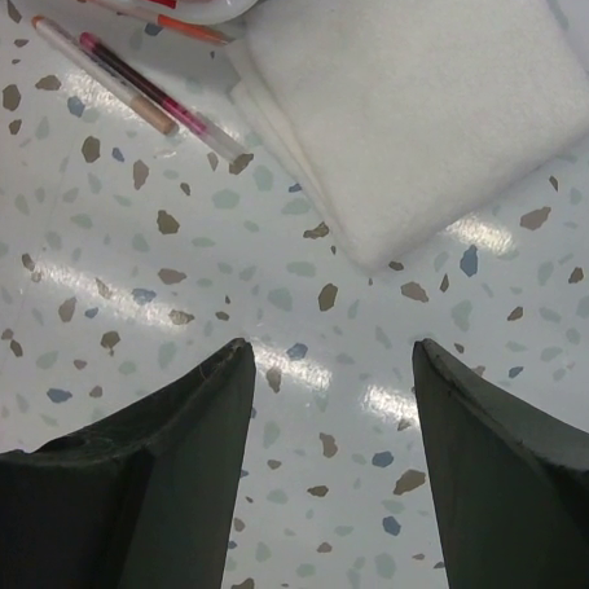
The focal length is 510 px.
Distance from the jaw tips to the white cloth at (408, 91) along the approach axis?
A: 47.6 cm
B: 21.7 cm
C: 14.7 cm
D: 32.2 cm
B
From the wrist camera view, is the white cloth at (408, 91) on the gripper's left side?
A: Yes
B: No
B
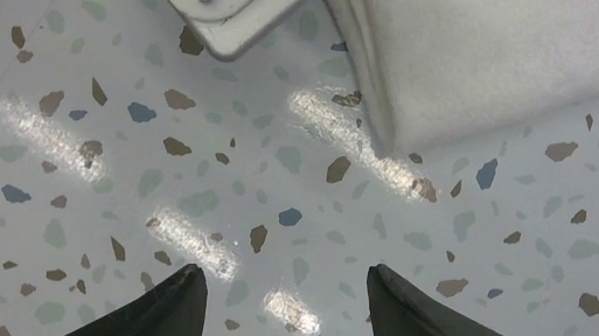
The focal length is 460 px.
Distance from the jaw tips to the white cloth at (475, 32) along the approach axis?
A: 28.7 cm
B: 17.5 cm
B
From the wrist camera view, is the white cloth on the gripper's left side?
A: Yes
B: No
B
